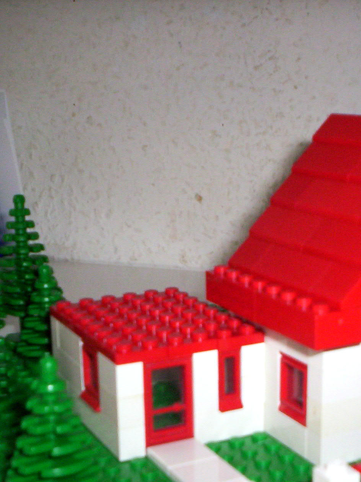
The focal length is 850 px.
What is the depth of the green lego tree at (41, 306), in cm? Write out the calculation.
Opposite edges: (47, 257), (23, 356)
Actual size ≈ 3.9 cm
Apparent size = sqrt((47 - 23)^2 + (356 - 257)^2) = 102 px
Depth = focal length * actual size / apparent size = 850 * 3.9 / 102 = 32.5 cm
